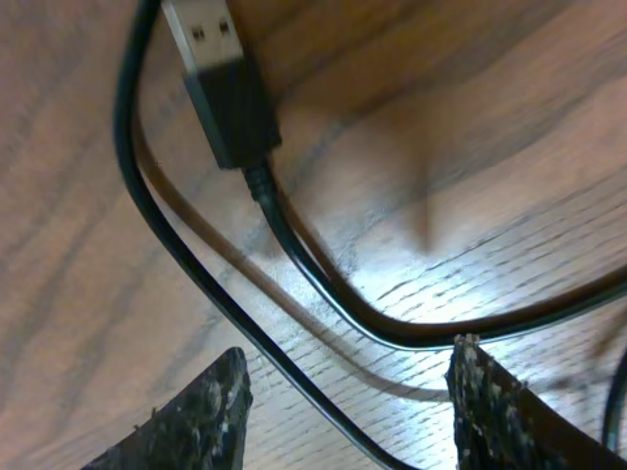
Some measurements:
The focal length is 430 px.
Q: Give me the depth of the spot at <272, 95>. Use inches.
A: 3.7
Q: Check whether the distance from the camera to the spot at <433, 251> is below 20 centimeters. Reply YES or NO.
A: YES
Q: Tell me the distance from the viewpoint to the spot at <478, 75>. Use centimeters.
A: 8.7
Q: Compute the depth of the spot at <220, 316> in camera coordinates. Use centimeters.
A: 12.4
